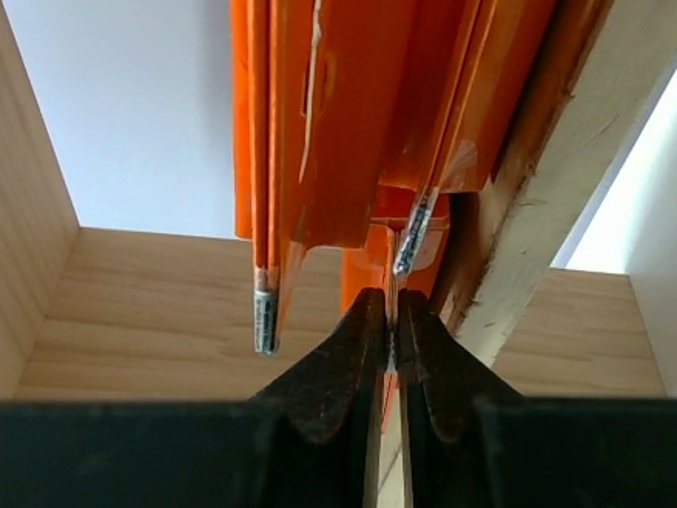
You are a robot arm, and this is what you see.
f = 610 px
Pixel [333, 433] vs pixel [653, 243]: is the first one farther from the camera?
nope
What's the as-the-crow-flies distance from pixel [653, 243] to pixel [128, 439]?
466 mm
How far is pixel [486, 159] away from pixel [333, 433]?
72 mm
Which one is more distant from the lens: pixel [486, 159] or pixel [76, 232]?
pixel [76, 232]
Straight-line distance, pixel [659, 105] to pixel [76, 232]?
433 mm
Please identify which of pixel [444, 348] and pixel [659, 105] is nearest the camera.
pixel [444, 348]
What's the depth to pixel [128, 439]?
34 mm
